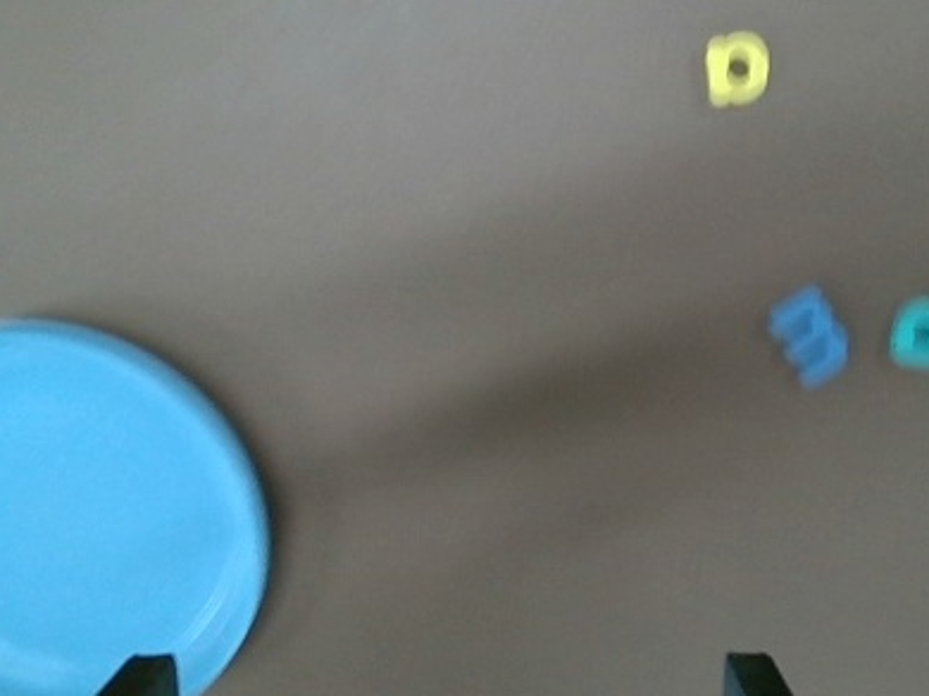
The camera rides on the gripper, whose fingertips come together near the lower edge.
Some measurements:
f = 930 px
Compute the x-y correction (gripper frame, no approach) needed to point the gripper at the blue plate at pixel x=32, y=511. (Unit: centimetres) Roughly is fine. 21 to the left / 5 down
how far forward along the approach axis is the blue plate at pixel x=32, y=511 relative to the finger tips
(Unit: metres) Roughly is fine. 0.26
